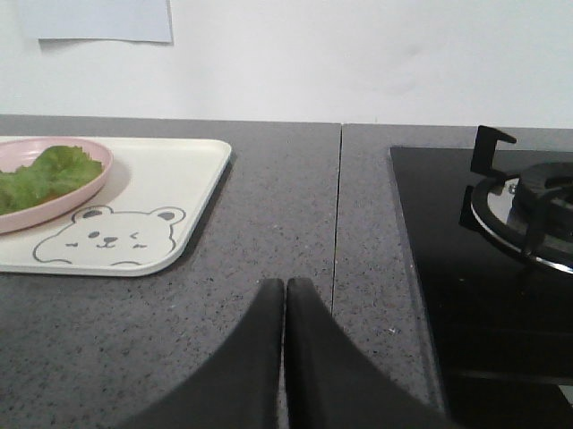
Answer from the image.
So how far away from us is the point at (508, 347) in this picture? approx. 269 mm
How far is the point at (311, 243) from me, looking through this camera? approx. 377 mm
what is distance of the point at (86, 377) to the camera approx. 259 mm
For this image, determine the depth of the point at (144, 141). approx. 566 mm
How far into the scene is the point at (404, 382), counting from the camera? approx. 253 mm
